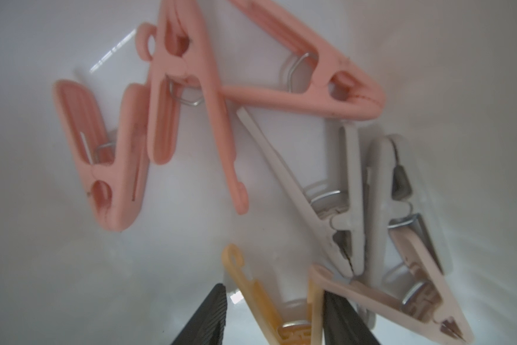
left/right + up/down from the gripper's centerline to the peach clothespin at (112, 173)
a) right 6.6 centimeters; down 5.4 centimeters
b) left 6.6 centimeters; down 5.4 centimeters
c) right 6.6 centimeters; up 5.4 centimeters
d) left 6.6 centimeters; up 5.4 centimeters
d
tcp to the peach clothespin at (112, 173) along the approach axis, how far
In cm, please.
0.9 centimeters.
